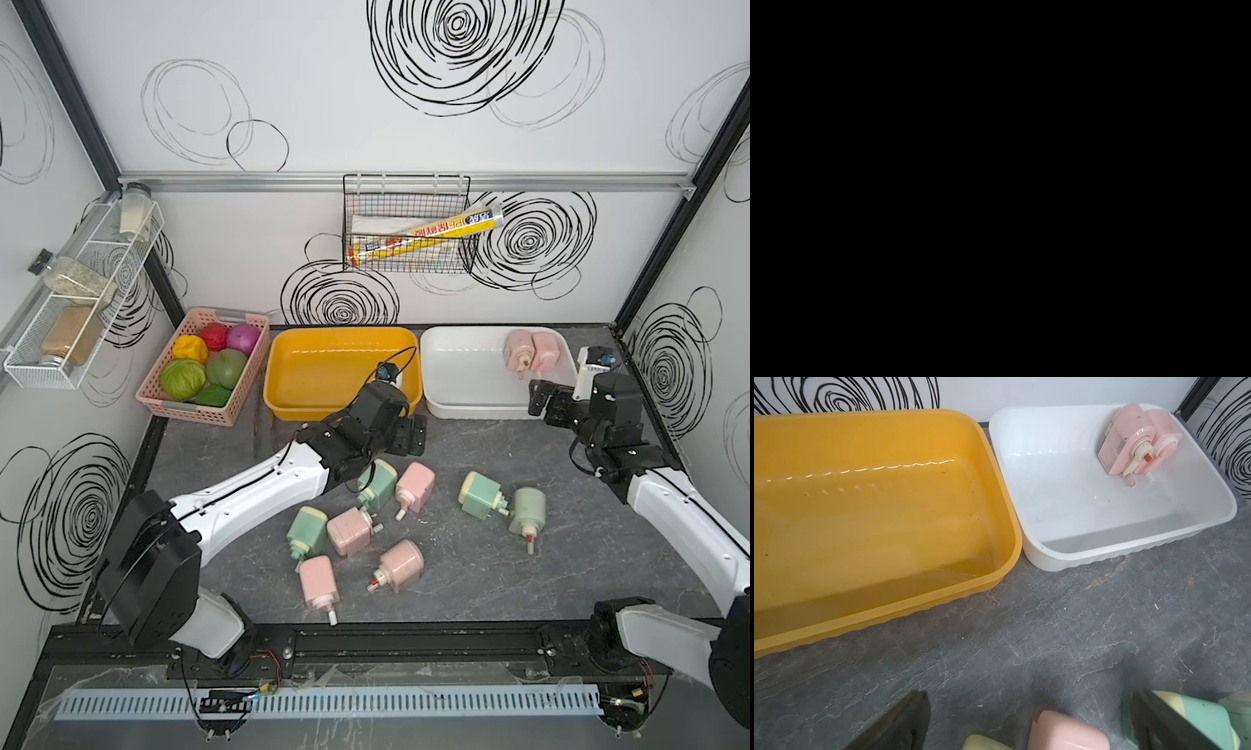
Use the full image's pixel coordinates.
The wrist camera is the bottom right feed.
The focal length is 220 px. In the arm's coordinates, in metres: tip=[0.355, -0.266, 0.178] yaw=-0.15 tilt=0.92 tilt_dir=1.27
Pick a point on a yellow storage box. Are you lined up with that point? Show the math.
Yellow storage box: at (1008, 567)
Going straight down, the gripper lands at: (998, 690)
Gap right in the image ~ -0.001 m
Gap up in the image ~ 0.109 m
Image right, in the arm's axes = (cos(yaw), sin(yaw)) = (cos(-0.15), sin(-0.15)) = (0.989, -0.149)
Image up, in the arm's axes = (-sin(yaw), cos(yaw)) = (0.149, 0.989)
Move = gap right * image right + gap up * image up = -0.001 * (0.989, -0.149) + 0.109 * (0.149, 0.989) = (0.015, 0.108) m
Target = tip + move = (0.355, -0.266) + (0.015, 0.108) = (0.370, -0.158) m
Length of the move = sqrt(0.015**2 + 0.108**2) = 0.109 m
Lined up (within 0.02 m)? 0.109 >= 0.02, so no
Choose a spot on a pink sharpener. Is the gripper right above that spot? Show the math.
Pink sharpener: at (1067, 743)
Going straight down, the gripper lands at: (998, 690)
Gap right in the image ~ 0.051 m
Gap up in the image ~ -0.035 m
Image right, in the arm's axes = (cos(yaw), sin(yaw)) = (cos(-0.15), sin(-0.15)) = (0.989, -0.149)
Image up, in the arm's axes = (-sin(yaw), cos(yaw)) = (0.149, 0.989)
Move = gap right * image right + gap up * image up = 0.051 * (0.989, -0.149) + (-0.035) * (0.149, 0.989) = (0.045, -0.042) m
Target = tip + move = (0.355, -0.266) + (0.045, -0.042) = (0.400, -0.308) m
Length of the move = sqrt(0.045**2 + (-0.042)**2) = 0.062 m
Lined up (within 0.02 m)? 0.062 >= 0.02, so no
